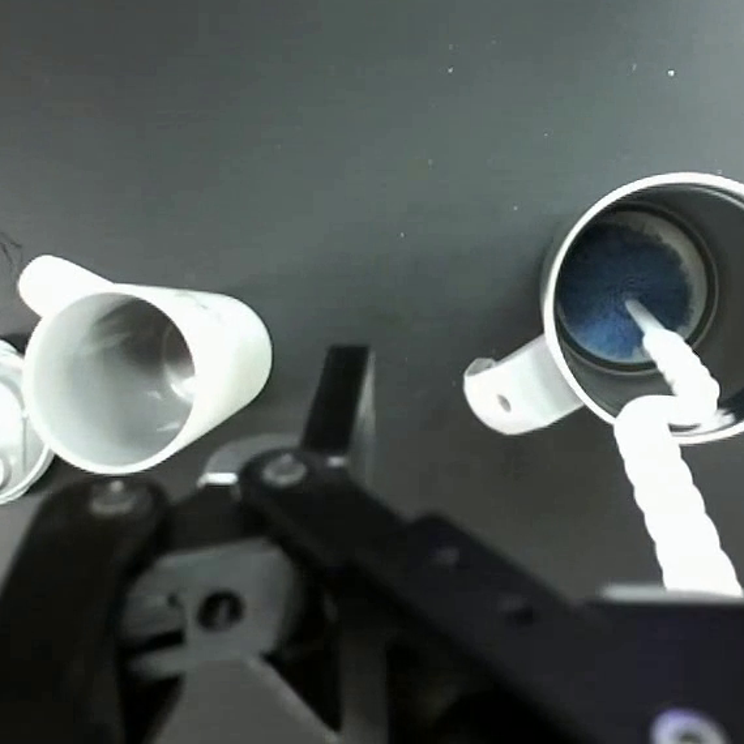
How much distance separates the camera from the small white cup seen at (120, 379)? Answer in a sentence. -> The depth is 0.508 metres.
